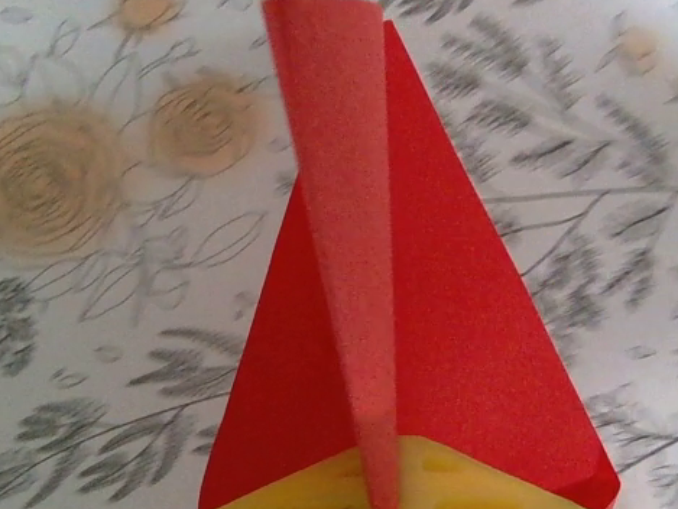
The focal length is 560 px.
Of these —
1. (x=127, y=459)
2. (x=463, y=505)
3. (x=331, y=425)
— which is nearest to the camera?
(x=463, y=505)

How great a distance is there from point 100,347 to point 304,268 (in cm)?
5.4

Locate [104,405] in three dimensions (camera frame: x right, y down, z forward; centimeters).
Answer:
(-5.5, 3.6, 13.6)

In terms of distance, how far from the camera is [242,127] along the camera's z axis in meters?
0.149

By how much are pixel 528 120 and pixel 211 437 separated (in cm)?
11.4

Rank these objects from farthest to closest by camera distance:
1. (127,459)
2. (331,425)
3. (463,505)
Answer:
(127,459) → (331,425) → (463,505)

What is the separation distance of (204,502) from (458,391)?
65 mm

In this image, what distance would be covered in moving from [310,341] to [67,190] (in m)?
0.078

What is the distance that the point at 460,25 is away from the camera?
154 millimetres

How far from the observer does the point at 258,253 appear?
142 millimetres

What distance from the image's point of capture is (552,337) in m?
0.136

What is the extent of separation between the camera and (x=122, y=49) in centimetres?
15.4

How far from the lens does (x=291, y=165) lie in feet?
0.482

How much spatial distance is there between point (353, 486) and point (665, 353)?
0.101m

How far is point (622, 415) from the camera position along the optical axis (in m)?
0.132

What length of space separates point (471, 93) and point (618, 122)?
4.1 cm

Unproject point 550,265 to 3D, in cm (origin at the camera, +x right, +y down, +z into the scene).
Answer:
(5.4, 0.3, 14.0)

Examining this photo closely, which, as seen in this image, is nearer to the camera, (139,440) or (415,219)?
(415,219)

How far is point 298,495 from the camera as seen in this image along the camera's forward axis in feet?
0.240

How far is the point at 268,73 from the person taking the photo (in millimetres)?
152

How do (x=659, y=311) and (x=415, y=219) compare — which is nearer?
(x=415, y=219)

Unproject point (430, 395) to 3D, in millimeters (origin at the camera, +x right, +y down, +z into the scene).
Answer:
(17, 26, 101)

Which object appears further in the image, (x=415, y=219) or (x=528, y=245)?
(x=528, y=245)
